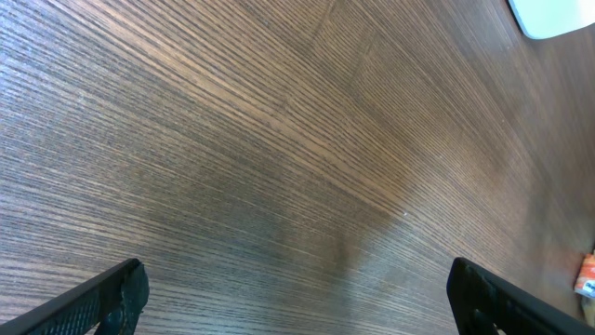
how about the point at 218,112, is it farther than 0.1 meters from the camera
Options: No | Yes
Yes
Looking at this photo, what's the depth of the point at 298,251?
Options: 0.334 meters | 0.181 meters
0.181 meters
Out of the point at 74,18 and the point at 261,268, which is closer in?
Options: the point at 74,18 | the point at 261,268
the point at 74,18
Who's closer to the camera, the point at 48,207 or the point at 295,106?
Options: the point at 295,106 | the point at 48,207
the point at 48,207
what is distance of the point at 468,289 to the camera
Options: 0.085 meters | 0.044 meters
0.085 meters
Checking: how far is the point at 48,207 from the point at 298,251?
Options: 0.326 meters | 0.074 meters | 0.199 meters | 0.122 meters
0.122 meters
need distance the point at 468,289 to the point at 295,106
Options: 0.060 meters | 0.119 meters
0.119 meters
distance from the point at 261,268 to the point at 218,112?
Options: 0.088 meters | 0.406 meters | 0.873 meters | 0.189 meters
0.088 meters
